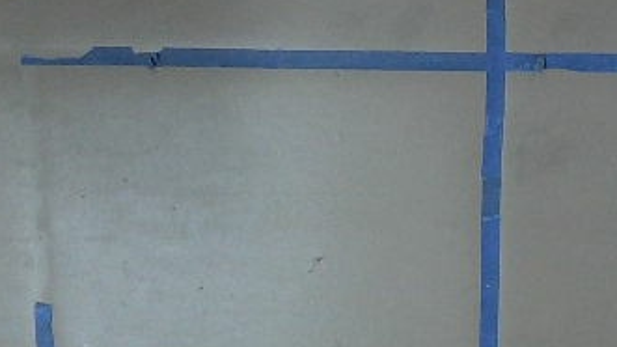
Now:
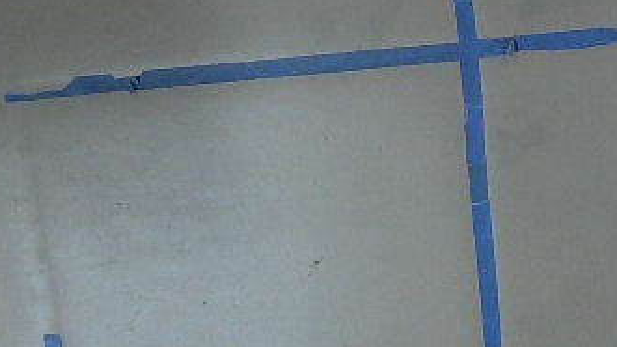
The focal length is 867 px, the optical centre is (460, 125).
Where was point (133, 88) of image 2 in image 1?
[152, 64]
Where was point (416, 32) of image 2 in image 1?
[445, 38]
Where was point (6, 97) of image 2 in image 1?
[23, 60]
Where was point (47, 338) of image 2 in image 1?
[38, 306]
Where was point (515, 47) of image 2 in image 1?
[543, 64]
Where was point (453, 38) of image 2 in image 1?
[482, 48]
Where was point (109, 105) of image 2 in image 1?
[126, 78]
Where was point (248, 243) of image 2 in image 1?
[252, 233]
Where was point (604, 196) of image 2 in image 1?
out of view
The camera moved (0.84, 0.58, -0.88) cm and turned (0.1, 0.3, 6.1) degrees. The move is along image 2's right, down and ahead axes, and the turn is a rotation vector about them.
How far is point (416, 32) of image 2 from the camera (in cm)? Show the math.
In image 1: (445, 38)
Lens distortion: small
Corrected for the turn = (445, 38) rotated by (-0.1, -0.3, -6.1) degrees = (431, 42)
Shift in x = 431 - 416 = 15 px
Pixels from centre = 431 - 460 = -29 px
Depth = (focal length * move right - pixels from centre * move ahead) / shift = (867 * 0.84 - (-29) * (-0.88)) / 15 = (728.28 - 25.52) / 15 = 702.76 / 15 = 46.9 cm
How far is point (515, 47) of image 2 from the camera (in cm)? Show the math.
In image 1: (543, 64)
Lens distortion: small
Corrected for the turn = (543, 64) rotated by (-0.1, -0.3, -6.1) degrees = (532, 57)
Shift in x = 532 - 515 = 17 px
Pixels from centre = 532 - 460 = 72 px
Depth = (focal length * move right - pixels from centre * move ahead) / shift = (867 * 0.84 - 72 * (-0.88)) / 17 = (728.28 - (-63.36)) / 17 = 791.64 / 17 = 46.6 cm
